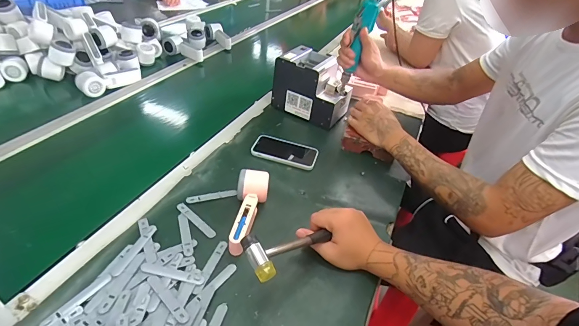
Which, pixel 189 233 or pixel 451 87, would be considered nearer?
pixel 189 233

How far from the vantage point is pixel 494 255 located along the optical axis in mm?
713

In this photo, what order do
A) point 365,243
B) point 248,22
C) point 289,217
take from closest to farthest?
point 365,243 → point 289,217 → point 248,22

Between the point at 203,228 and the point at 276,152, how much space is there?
0.257m

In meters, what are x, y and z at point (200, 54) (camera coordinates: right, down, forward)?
(-0.297, -0.359, 1.090)

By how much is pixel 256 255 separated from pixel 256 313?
102 mm

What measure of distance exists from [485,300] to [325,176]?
1.268 feet

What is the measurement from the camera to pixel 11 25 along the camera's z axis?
0.950m

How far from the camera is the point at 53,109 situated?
3.246 ft

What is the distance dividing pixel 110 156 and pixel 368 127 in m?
0.836

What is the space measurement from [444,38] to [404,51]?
194mm

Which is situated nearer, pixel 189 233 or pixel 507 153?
pixel 189 233

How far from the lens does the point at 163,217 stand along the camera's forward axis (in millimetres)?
571

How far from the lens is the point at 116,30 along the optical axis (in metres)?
1.023

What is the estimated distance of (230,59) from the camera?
4.088 feet

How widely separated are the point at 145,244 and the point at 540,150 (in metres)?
0.647

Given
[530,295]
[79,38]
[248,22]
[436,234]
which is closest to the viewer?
[530,295]

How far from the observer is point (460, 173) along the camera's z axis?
620 mm

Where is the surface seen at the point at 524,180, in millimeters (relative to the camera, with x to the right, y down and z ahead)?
(379, 27, 530)

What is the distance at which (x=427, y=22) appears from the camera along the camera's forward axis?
1143 millimetres

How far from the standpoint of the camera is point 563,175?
19.20 inches

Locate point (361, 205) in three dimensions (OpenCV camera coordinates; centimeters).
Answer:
(14.1, 8.3, 64.6)

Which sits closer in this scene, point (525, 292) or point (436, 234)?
point (525, 292)
